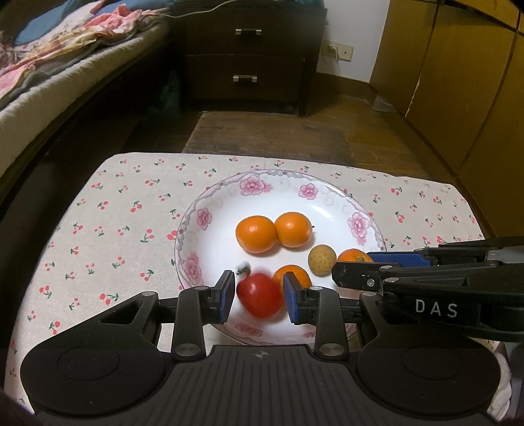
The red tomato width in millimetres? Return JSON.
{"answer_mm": 26}
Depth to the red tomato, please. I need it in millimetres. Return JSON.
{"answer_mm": 144}
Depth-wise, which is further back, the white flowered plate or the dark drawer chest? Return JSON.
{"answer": "dark drawer chest"}
